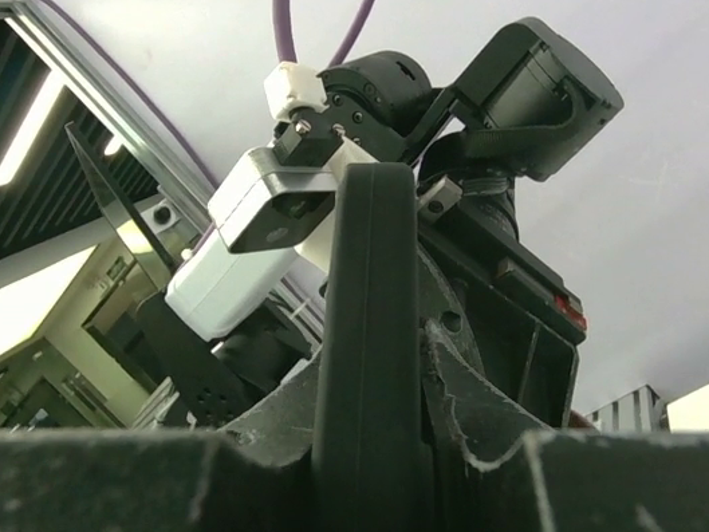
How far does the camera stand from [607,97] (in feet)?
0.853

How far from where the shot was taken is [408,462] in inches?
2.86

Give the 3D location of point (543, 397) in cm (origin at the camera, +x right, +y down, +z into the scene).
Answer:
(7.9, 5.5, 23.6)

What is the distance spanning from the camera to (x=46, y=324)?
467.7 centimetres

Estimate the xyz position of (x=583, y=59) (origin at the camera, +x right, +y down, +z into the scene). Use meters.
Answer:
(0.111, -0.100, 0.270)

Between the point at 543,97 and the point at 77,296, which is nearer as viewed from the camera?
the point at 543,97

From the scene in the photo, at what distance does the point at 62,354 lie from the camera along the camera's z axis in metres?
4.690

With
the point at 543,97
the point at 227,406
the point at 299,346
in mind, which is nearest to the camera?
the point at 543,97

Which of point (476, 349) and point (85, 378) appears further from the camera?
point (85, 378)

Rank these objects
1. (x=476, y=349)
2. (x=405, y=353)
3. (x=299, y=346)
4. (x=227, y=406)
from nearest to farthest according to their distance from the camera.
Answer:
(x=405, y=353) < (x=476, y=349) < (x=227, y=406) < (x=299, y=346)

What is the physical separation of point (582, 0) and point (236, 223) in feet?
1.563

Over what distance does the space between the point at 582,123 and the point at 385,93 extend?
0.098 meters

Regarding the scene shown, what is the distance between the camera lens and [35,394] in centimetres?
459.5

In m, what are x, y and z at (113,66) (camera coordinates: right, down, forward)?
(-0.320, -0.267, 0.793)

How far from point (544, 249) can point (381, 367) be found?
62.4 cm

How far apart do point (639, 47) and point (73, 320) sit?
489.3 centimetres

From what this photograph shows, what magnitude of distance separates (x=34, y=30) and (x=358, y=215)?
865mm

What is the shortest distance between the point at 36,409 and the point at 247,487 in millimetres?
5234

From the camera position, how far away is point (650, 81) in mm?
552

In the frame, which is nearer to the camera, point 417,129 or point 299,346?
point 417,129

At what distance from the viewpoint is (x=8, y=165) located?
3.374 meters

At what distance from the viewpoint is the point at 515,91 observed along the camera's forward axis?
0.889ft

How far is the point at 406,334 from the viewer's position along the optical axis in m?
0.082
